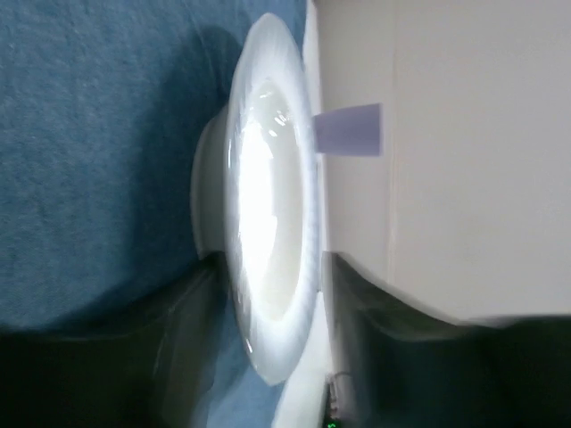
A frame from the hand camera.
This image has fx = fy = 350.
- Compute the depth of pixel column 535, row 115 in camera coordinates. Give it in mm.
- Close to 659 millimetres.
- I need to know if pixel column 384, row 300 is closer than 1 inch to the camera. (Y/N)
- N
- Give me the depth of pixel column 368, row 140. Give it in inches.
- Roughly 19.3 inches.
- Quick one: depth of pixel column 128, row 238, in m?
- Looks like 0.119 metres.
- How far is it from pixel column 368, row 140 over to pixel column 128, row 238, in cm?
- I'd say 42.6 centimetres.
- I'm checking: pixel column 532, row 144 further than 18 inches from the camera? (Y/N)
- Y
